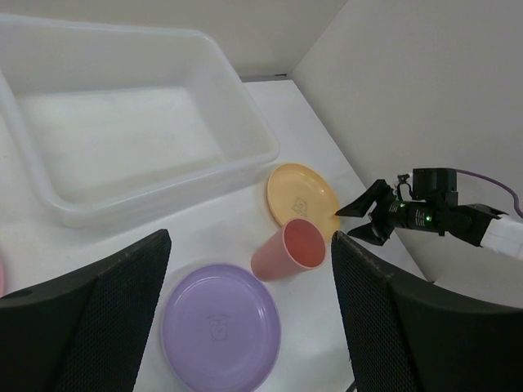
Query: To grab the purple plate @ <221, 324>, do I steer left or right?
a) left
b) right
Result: a
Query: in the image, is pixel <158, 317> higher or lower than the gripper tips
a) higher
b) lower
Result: b
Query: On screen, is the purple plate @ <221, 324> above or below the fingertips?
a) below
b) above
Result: a
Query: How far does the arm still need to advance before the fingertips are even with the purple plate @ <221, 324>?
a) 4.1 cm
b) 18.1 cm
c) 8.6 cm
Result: c
